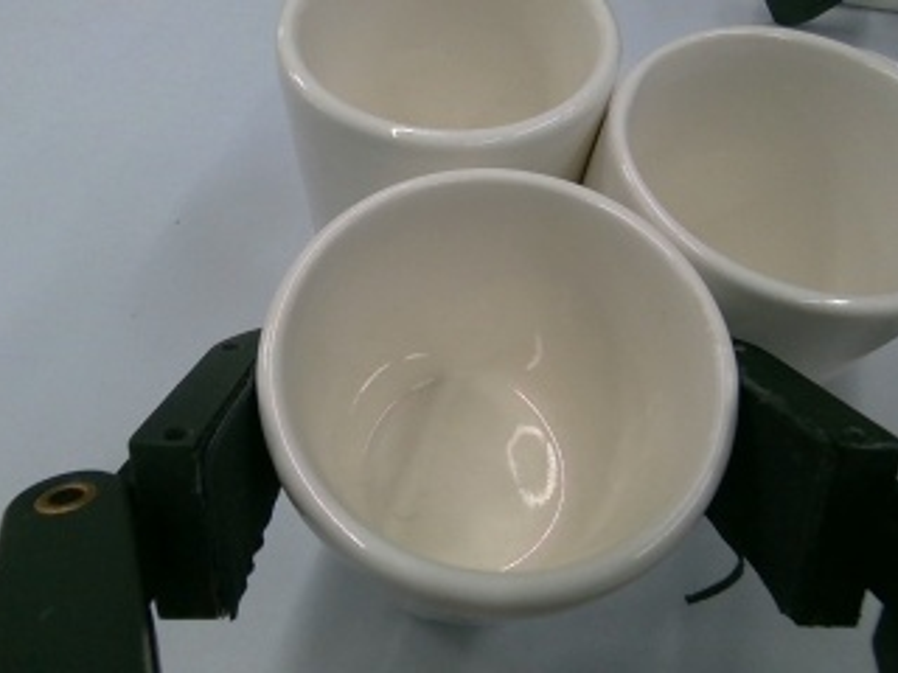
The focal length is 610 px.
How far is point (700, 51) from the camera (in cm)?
11.2
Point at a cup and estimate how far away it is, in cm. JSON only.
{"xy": [436, 85], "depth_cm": 14.7}
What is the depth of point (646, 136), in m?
0.115
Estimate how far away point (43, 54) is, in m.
0.208
